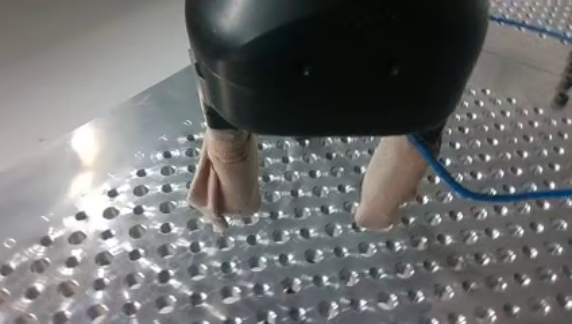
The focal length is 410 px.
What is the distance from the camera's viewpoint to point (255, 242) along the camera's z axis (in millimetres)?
208

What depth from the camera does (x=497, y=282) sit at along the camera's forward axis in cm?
20.0

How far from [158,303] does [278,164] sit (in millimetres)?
106

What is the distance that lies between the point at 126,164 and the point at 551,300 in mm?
235

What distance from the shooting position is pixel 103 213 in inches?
8.46

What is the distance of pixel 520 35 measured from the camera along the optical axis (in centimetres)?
39.5

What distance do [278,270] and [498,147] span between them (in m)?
0.175

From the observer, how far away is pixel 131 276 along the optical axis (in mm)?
191

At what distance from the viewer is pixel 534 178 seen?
255mm

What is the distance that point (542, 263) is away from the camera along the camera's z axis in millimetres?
210

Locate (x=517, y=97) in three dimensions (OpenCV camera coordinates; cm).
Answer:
(17.5, -5.9, 31.7)

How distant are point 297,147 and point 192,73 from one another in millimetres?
113

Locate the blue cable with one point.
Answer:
[466,193]

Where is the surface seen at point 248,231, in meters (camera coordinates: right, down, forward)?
(-0.022, 0.030, 0.213)

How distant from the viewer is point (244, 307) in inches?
7.22

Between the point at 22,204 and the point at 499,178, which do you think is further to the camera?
the point at 499,178

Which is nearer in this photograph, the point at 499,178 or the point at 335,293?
the point at 335,293

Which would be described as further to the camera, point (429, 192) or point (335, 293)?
point (429, 192)
